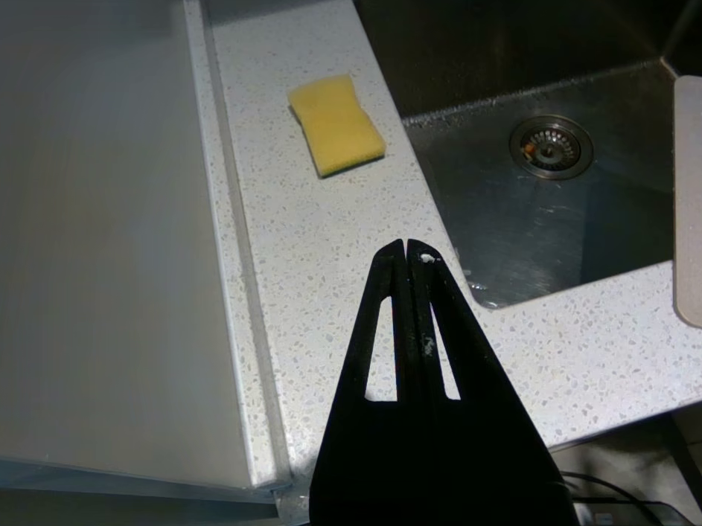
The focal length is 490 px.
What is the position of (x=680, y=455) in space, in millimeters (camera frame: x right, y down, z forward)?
(753, 440, 1052)

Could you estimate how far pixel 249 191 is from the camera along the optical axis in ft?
1.380

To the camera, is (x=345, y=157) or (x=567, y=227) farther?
(x=567, y=227)

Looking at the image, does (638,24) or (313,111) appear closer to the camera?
(313,111)

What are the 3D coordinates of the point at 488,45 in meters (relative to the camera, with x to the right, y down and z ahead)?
(0.191, -0.298, 0.658)

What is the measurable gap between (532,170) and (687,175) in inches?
11.68

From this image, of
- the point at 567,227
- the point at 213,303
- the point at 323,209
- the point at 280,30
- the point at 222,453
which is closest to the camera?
the point at 222,453

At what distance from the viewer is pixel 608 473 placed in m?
1.082

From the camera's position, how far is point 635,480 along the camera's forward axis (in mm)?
1069

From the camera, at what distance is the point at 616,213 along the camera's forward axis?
0.625m

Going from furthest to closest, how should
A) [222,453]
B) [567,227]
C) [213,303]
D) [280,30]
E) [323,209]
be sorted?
1. [567,227]
2. [280,30]
3. [323,209]
4. [213,303]
5. [222,453]

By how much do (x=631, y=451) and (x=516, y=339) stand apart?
101.1 centimetres

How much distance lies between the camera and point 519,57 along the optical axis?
0.684 metres

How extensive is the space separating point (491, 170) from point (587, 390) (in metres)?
0.427

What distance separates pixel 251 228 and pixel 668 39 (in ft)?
2.143

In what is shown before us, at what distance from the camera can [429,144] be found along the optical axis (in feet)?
2.337

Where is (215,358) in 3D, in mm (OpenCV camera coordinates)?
(-75, 54, 273)

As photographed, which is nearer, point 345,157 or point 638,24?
point 345,157

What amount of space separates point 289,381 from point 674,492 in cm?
114.0

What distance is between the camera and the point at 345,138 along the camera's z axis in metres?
0.415

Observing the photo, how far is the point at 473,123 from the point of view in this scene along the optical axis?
2.370 feet

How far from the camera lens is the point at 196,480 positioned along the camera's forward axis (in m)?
0.201

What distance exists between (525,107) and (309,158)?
1.466ft
